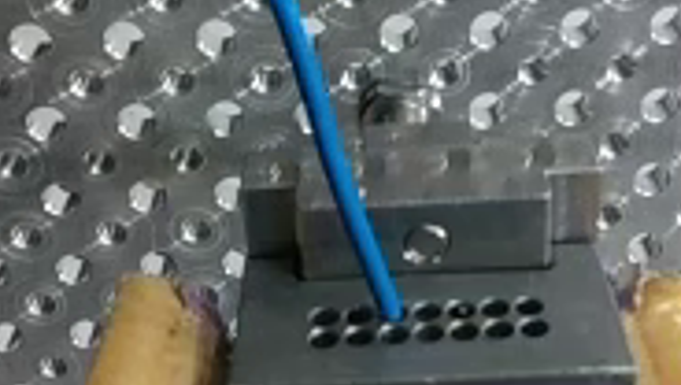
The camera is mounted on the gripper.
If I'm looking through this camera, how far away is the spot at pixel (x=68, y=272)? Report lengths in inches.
11.2
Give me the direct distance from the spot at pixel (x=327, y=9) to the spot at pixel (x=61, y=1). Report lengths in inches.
2.3
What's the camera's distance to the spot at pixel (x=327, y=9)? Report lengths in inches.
9.8
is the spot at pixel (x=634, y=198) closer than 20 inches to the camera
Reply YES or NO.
YES.
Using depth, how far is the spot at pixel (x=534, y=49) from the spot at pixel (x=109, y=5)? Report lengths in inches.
3.8
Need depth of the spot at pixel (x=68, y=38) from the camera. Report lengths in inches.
10.0
